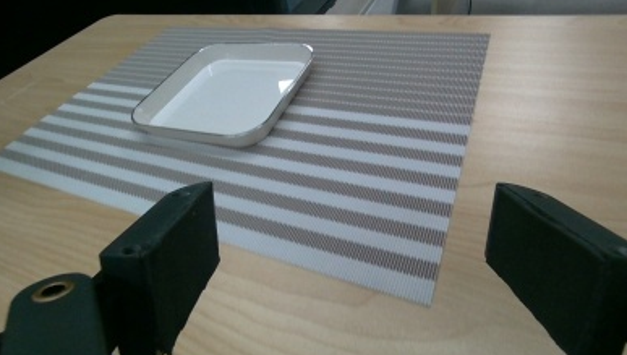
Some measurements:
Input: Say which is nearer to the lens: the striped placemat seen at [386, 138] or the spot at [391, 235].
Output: I'd say the spot at [391, 235].
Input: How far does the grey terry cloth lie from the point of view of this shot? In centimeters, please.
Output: The camera can't see the grey terry cloth from here.
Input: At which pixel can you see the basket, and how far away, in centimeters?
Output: I can't see the basket here.
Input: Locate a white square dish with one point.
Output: [226, 89]
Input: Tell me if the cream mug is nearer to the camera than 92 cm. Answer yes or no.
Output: No cream mug in view, so I can't say.
